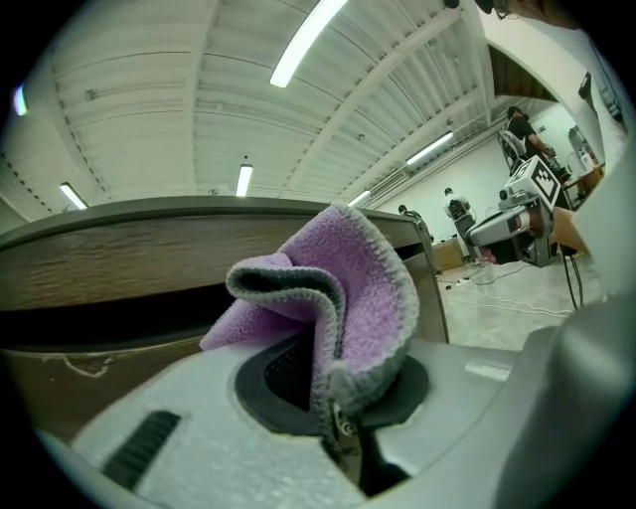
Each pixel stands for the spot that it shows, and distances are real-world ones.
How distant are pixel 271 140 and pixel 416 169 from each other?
3.967 metres

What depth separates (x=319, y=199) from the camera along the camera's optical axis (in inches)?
168.27

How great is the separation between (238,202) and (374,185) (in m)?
4.703

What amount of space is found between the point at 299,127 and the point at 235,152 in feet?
3.581

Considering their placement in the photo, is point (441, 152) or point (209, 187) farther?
point (441, 152)

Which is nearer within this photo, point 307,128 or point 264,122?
point 264,122

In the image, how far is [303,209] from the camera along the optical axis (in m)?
0.140

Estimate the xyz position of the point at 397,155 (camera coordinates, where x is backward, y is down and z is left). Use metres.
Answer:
(-2.847, -2.123, -1.706)

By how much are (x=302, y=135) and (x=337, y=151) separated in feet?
2.694

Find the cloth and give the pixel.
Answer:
[343,299]

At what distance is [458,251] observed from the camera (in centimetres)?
273.3

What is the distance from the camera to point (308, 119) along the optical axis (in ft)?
5.948

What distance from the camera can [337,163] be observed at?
2.961 m

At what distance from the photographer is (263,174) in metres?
2.672

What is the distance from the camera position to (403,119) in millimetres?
2015

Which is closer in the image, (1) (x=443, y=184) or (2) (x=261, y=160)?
(2) (x=261, y=160)

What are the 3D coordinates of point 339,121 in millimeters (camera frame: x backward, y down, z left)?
(-1819, -1896, -256)

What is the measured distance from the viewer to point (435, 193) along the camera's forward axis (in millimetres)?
3411
